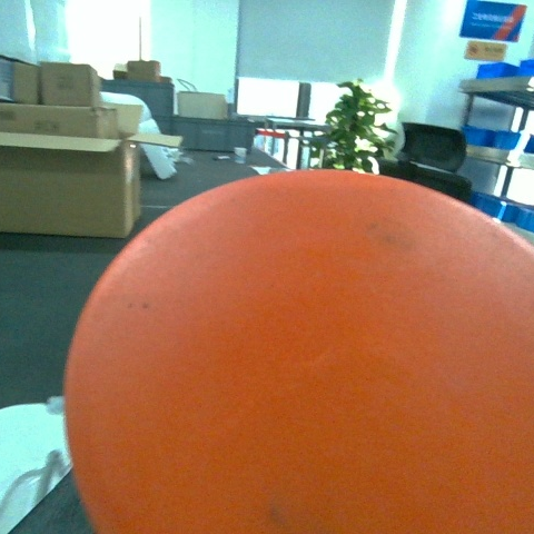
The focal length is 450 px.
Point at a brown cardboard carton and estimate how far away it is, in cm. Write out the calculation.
Location: (68, 83)
Edges: (41, 84), (100, 84)
Span in the image = 100 − 41 = 59 px
Physical span ≈ 13.6 cm
Distance from the camera = focal length × physical span / span in the image = 450 × 13.6 / 59 = 103.7 cm
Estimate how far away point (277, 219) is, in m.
0.073
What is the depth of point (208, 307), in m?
0.066
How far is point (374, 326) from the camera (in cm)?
6.3
